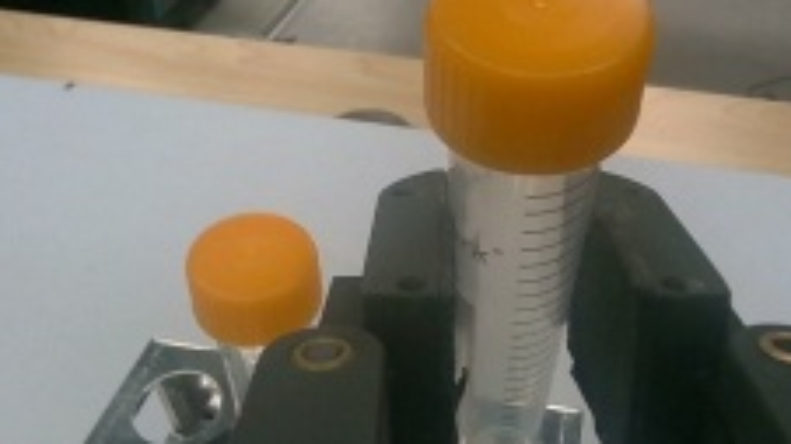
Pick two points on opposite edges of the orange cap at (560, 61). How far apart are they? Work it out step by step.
Real span ≈ 1.7 cm
Edge pixels: (430, 56), (647, 65)
Span in the image = √((647 − 430)² + (65 − 56)²) = 217 px
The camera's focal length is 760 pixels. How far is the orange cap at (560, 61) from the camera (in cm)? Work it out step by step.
Depth = focal length × real span / span in the image = 760 × 1.7 / 217 = 6.0 cm
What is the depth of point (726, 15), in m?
1.987
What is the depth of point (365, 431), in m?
0.062
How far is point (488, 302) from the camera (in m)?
0.085
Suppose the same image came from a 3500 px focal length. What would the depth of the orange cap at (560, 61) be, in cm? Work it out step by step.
Depth = focal length × real span / span in the image = 3500 × 1.7 / 217 = 27.4 cm
